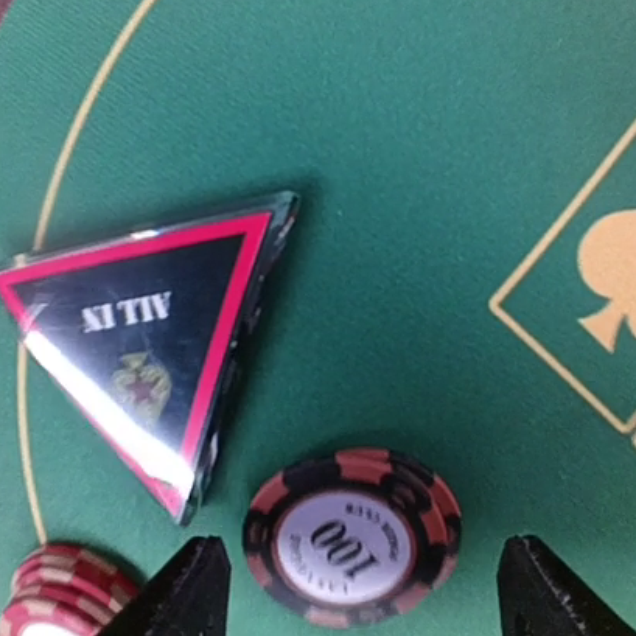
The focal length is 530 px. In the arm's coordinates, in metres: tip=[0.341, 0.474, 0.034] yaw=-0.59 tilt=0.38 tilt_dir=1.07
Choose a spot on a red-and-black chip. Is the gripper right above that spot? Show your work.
Red-and-black chip: at (350, 535)
Going straight down, the gripper lands at: (363, 569)
Error right in the picture ≈ -0.001 m
Error up in the picture ≈ 0.007 m
Picture right, in the arm's axes = (cos(yaw), sin(yaw)) = (cos(-0.59), sin(-0.59)) = (0.831, -0.556)
Picture up, in the arm's axes = (-sin(yaw), cos(yaw)) = (0.556, 0.831)
Move = error right × picture right + error up × picture up = -0.001 × (0.831, -0.556) + 0.007 × (0.556, 0.831) = (0.003, 0.006) m
New position = tip + move = (0.341, 0.474) + (0.003, 0.006) = (0.344, 0.480) m
Length of the move = √(0.003² + 0.006²) = 0.007 m
Lined up (within 0.02 m)? 0.007 < 0.02, so yes
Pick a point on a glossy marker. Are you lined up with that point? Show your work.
Glossy marker: at (146, 345)
Going straight down, the gripper lands at: (363, 569)
Error right in the picture ≈ -0.038 m
Error up in the picture ≈ 0.044 m
Picture right, in the arm's axes = (cos(yaw), sin(yaw)) = (cos(-0.59), sin(-0.59)) = (0.831, -0.556)
Picture up, in the arm's axes = (-sin(yaw), cos(yaw)) = (0.556, 0.831)
Move = error right × picture right + error up × picture up = -0.038 × (0.831, -0.556) + 0.044 × (0.556, 0.831) = (-0.007, 0.058) m
New position = tip + move = (0.341, 0.474) + (-0.007, 0.058) = (0.334, 0.532) m
Length of the move = √((-0.007)² + 0.058²) = 0.058 m
Lined up (within 0.02 m)? 0.058 ≥ 0.02, so no
